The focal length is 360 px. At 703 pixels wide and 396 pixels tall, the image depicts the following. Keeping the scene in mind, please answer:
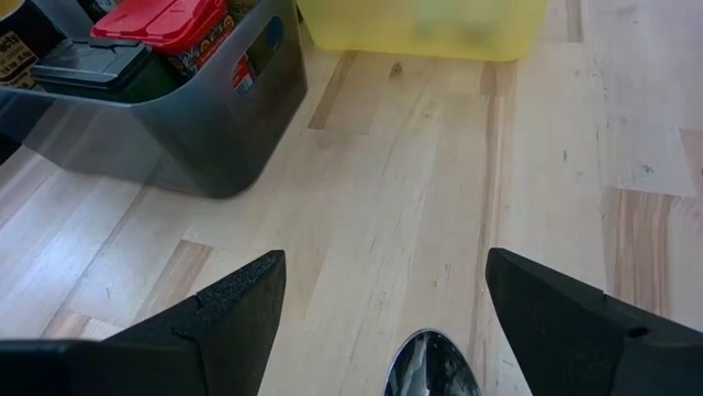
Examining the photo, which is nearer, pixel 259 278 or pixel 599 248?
pixel 259 278

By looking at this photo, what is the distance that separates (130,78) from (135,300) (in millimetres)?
112

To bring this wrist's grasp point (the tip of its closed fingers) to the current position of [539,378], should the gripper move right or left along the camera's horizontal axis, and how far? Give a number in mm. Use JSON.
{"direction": "right", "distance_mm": 33}

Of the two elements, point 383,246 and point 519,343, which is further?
point 383,246

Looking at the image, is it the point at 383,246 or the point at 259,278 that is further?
the point at 383,246

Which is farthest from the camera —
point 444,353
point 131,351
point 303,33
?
point 303,33

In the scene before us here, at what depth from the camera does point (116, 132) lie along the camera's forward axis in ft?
0.590

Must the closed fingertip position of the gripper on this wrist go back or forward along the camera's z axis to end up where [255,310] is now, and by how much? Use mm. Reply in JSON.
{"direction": "back", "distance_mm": 28}

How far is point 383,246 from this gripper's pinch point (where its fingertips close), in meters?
0.075

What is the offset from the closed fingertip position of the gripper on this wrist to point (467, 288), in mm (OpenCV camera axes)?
(42, 21, 56)

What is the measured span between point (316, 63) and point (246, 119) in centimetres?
10.6

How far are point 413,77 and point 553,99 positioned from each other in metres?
0.093

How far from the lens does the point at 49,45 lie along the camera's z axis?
198 mm

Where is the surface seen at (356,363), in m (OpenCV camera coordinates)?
(0.001, 0.070, 0.154)

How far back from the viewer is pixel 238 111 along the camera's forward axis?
0.192m

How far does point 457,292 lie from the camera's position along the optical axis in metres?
0.165

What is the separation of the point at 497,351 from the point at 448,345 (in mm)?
30

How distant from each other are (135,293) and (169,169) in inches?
2.73

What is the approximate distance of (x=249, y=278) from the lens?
0.276 ft

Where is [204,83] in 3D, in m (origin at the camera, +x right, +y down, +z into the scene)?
(-0.070, -0.055, 0.165)

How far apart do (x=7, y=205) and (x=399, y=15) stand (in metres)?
0.299

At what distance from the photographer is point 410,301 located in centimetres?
16.6

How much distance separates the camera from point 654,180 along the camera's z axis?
0.183 metres

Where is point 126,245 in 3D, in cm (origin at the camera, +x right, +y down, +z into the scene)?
(-13.4, 2.6, 20.7)

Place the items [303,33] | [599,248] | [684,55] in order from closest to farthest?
[599,248] → [684,55] → [303,33]

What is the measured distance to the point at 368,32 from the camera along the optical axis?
0.876 feet

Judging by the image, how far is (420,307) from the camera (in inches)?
6.45
